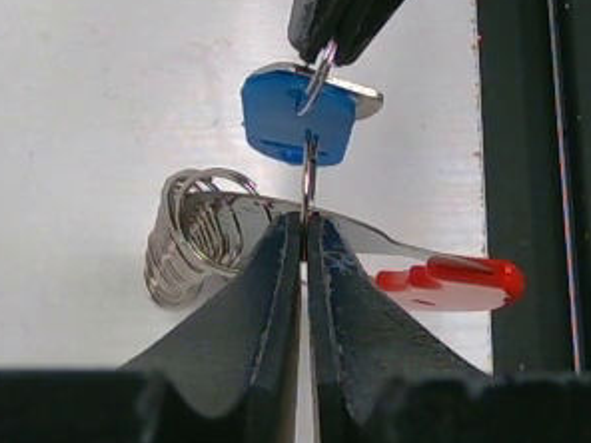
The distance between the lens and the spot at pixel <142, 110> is 30cm.
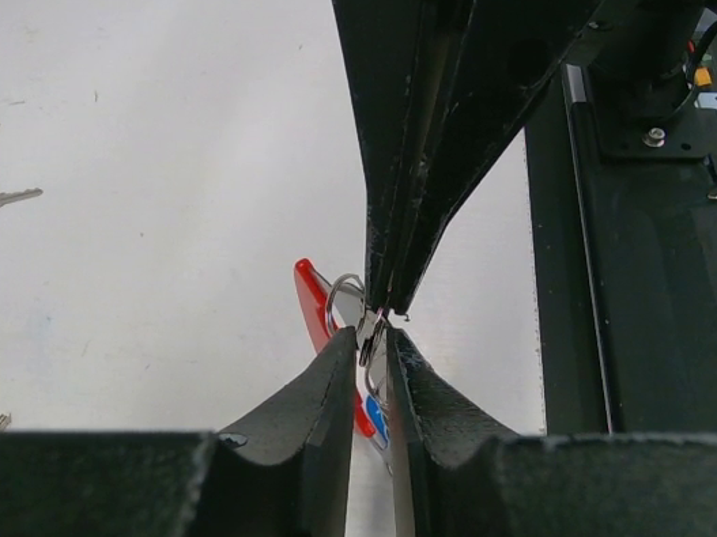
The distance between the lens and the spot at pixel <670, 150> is 35cm.
